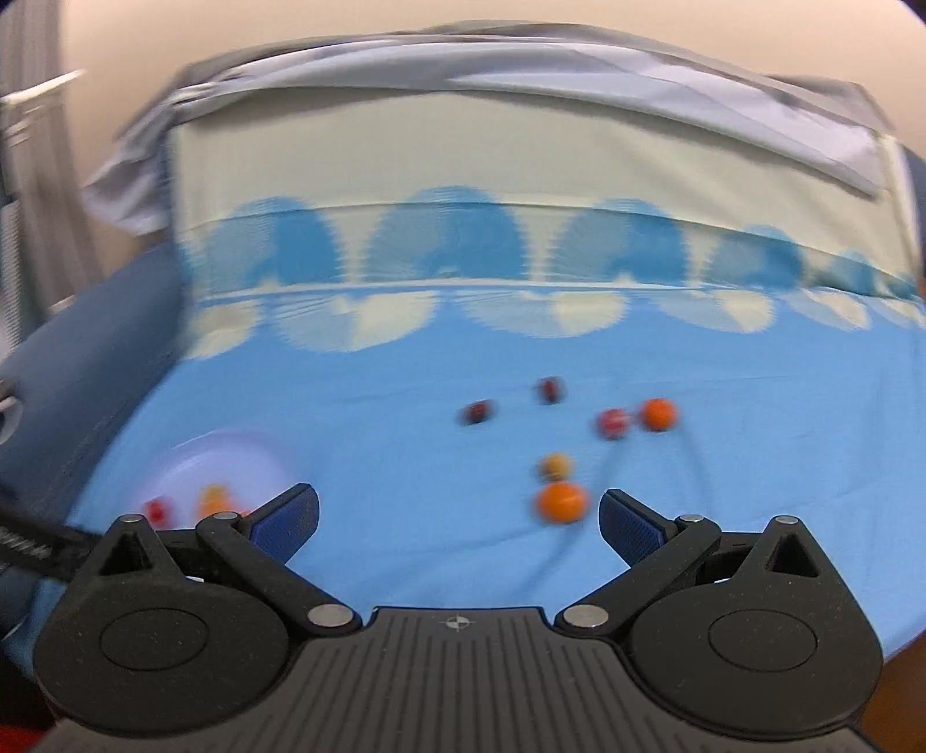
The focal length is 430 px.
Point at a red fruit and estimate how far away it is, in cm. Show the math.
Location: (614, 423)
Edges: (595, 424), (631, 424)
Apparent size = 631 - 595 = 36 px
Physical size ~ 3.7 cm
Depth = focal length * physical size / apparent size = 430 * 3.7 / 36 = 44.2 cm
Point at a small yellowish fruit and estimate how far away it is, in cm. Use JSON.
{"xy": [556, 465], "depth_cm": 38.0}
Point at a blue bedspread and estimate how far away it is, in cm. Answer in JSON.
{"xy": [405, 441], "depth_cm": 44.3}
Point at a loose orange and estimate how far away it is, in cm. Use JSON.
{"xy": [560, 501], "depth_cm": 33.9}
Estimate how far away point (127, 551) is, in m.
0.069
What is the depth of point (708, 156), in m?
0.592
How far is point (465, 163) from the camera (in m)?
0.616
